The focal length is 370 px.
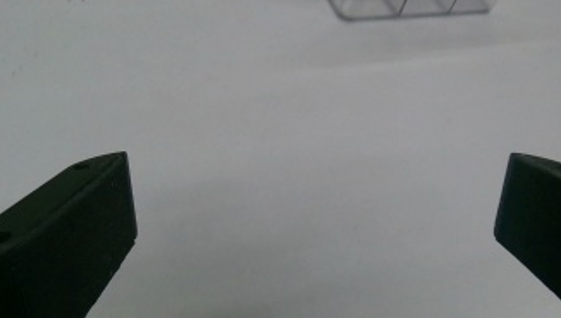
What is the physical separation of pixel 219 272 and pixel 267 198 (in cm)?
3.8

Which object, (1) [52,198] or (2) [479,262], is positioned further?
(2) [479,262]

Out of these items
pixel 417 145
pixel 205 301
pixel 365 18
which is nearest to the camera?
pixel 205 301

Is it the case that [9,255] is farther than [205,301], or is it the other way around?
[205,301]

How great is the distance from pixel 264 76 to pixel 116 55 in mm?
79

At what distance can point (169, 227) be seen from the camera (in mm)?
152

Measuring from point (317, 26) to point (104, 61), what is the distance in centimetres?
12.6

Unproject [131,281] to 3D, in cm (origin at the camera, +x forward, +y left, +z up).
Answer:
(13.9, 5.5, -4.5)

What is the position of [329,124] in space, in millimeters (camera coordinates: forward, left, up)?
(192, -25, 18)

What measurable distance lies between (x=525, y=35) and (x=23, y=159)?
317mm

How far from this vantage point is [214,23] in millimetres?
225

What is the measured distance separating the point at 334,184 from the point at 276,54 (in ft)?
0.293

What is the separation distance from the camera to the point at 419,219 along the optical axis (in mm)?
169

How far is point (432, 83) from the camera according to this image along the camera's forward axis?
8.69 inches

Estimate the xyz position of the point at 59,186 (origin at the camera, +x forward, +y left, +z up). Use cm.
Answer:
(7.2, 4.2, -0.5)

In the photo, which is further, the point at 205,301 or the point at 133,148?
the point at 133,148

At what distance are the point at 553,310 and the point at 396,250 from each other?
0.071 metres

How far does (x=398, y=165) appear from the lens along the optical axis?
7.22 inches

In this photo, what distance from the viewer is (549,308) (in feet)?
0.504

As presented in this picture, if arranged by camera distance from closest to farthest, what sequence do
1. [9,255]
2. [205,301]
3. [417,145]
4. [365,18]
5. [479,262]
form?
[9,255] → [205,301] → [479,262] → [417,145] → [365,18]

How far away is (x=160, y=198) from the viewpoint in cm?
15.8

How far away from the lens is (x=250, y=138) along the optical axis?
18.1 centimetres

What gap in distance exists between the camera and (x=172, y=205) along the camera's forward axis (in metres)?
0.157
